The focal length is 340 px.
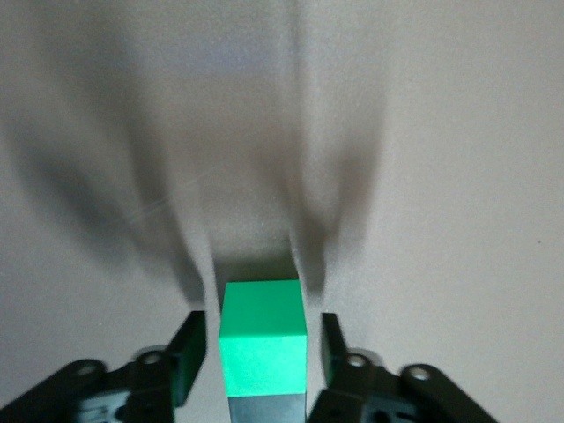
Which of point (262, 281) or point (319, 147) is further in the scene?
point (262, 281)

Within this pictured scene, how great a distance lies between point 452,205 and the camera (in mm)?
141

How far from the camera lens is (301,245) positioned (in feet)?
0.481

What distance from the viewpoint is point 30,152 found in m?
0.124

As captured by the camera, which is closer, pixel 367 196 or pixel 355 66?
pixel 355 66

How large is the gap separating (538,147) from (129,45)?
0.499 feet

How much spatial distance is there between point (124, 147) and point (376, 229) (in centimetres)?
10.4

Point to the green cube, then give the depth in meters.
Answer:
[263, 339], 0.120 meters

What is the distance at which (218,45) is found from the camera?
0.365 feet

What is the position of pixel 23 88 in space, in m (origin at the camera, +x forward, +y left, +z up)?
(0.115, 0.089, 0.043)

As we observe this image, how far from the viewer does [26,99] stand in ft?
0.381

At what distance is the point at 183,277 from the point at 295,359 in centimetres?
6.1

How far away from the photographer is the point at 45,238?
0.140 m

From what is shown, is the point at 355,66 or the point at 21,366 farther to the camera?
the point at 21,366

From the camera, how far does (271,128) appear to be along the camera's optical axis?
0.407 feet

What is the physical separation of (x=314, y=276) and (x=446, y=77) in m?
0.094

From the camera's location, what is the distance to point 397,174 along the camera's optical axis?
0.438 feet

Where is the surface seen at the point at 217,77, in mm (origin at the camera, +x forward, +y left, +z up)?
(115, 23, 47)
